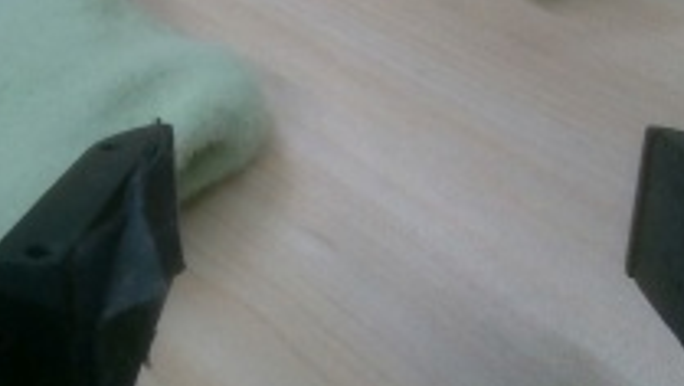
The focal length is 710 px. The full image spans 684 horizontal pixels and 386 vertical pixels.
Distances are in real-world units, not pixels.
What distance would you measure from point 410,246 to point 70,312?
9.1 cm

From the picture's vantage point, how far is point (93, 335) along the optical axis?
0.235 feet

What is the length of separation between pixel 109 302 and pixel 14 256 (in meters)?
0.01

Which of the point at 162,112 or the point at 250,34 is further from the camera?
the point at 250,34

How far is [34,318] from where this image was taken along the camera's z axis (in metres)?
0.07

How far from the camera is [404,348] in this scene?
140 millimetres

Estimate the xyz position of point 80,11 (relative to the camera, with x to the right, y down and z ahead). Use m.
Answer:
(-0.064, -0.044, 0.169)

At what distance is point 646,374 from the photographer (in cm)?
13.0

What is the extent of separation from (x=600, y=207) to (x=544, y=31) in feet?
0.16

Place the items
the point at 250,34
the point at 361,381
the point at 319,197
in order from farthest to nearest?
the point at 250,34 → the point at 319,197 → the point at 361,381

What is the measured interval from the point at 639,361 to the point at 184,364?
86mm

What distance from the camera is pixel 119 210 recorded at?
79mm

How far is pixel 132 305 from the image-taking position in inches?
3.24

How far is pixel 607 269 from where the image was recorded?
0.459 ft

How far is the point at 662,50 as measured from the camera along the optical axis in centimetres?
16.1

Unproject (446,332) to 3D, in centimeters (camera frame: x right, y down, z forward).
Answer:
(2.0, 2.6, 14.0)

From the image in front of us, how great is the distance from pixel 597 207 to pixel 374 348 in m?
0.05

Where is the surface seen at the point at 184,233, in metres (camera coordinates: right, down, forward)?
(-0.035, 0.009, 0.160)

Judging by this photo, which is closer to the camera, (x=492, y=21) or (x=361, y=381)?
(x=361, y=381)

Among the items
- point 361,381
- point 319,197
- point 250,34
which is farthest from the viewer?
point 250,34

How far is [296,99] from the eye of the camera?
0.17 meters

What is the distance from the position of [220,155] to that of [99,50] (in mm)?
40

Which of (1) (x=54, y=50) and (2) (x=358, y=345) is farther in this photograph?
(1) (x=54, y=50)
